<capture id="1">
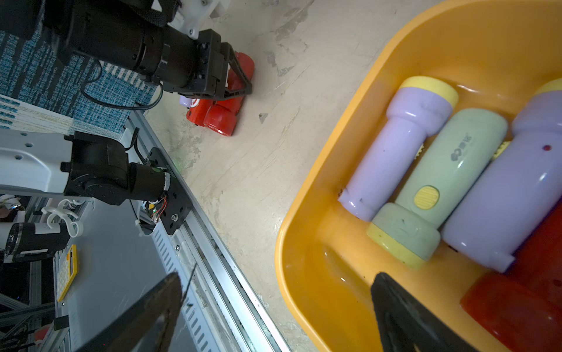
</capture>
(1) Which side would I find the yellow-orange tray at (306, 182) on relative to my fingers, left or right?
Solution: right
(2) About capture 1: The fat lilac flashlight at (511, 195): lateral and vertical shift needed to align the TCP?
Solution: Shift 151 mm to the right and 19 mm up.
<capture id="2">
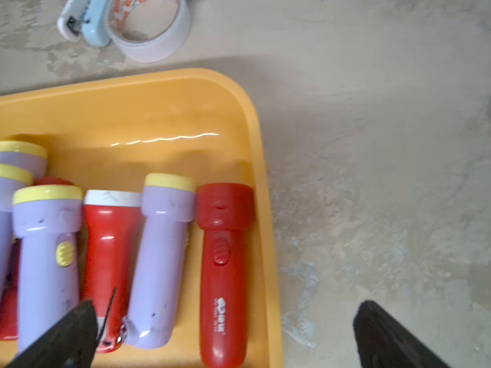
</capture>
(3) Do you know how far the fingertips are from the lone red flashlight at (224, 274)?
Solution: About 100 mm from the lone red flashlight at (224, 274).
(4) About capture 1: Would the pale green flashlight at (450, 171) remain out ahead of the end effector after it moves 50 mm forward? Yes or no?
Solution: yes
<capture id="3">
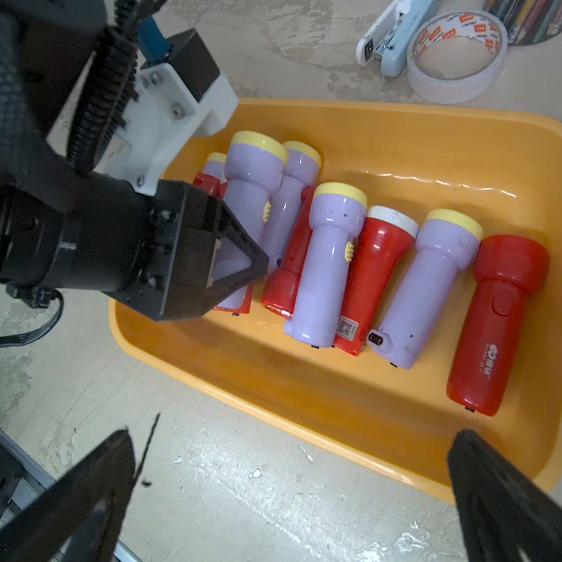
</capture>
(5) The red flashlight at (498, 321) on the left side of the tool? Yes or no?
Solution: no
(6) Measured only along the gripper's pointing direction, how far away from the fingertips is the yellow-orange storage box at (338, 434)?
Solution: Approx. 93 mm.
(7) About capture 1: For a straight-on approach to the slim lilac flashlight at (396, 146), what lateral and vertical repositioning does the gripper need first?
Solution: That's 101 mm to the right and 32 mm up.
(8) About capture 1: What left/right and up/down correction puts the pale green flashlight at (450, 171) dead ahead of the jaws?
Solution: Approximately 127 mm to the right and 25 mm up.
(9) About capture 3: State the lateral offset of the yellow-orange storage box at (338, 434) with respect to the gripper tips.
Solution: 30 mm to the right.
